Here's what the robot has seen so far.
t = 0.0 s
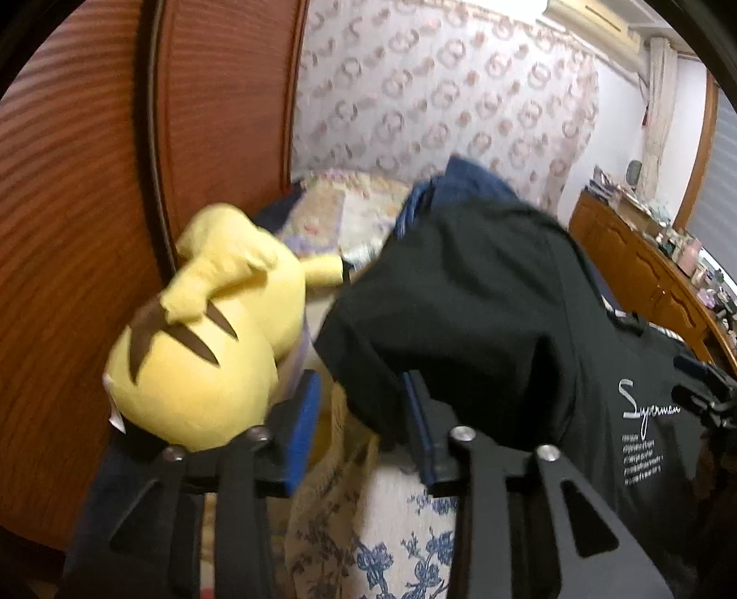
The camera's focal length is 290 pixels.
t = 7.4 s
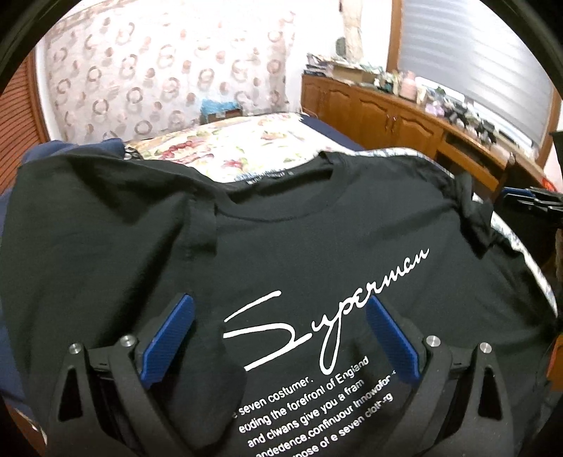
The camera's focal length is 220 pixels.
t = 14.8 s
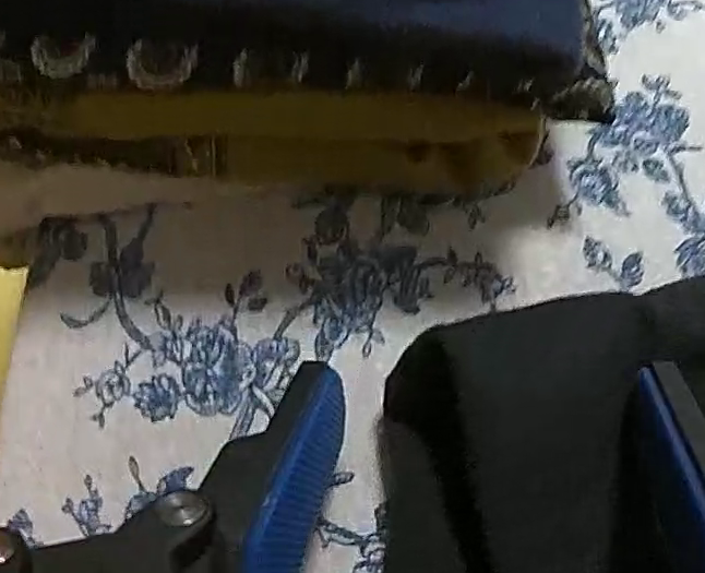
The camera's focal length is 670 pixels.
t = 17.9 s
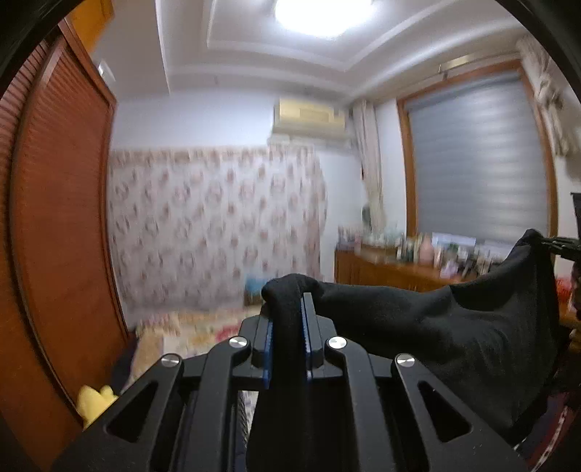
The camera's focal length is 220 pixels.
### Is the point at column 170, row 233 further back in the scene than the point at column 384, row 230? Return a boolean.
false

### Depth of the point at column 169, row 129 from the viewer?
around 171.7 cm

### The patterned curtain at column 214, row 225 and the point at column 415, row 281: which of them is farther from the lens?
the patterned curtain at column 214, row 225

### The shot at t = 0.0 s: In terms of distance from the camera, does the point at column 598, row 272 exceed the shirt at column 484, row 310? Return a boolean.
true

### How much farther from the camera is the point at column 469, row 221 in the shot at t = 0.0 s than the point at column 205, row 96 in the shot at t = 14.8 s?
5.3 cm

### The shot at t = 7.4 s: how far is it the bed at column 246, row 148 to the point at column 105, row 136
around 144.1 cm

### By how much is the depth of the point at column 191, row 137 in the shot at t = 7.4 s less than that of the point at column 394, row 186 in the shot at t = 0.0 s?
26.1 cm

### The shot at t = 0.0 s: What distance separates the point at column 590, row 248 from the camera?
around 169.0 cm

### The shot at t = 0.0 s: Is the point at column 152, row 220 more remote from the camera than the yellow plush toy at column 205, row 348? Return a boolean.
true

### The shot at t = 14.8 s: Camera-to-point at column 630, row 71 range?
around 18.9 cm

